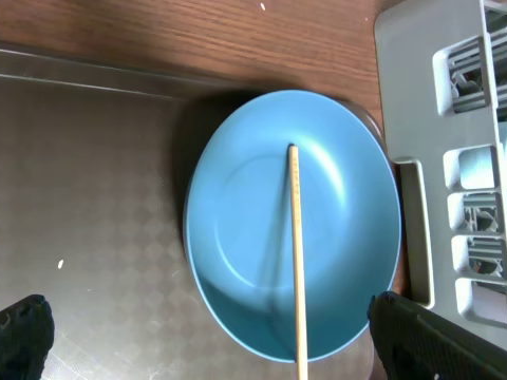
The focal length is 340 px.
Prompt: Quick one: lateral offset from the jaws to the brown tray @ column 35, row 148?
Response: Left by 11.5 cm.

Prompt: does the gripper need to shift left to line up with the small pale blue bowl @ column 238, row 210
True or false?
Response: False.

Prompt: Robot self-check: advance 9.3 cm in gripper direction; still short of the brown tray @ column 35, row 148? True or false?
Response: True.

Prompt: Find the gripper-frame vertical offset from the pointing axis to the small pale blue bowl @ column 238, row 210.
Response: Down by 6.8 cm.

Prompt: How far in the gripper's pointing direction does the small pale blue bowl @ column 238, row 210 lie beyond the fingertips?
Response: Around 17.8 cm.

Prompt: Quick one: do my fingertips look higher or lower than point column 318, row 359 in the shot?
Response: Higher.

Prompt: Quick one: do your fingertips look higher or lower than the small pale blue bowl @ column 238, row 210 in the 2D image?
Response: Lower.

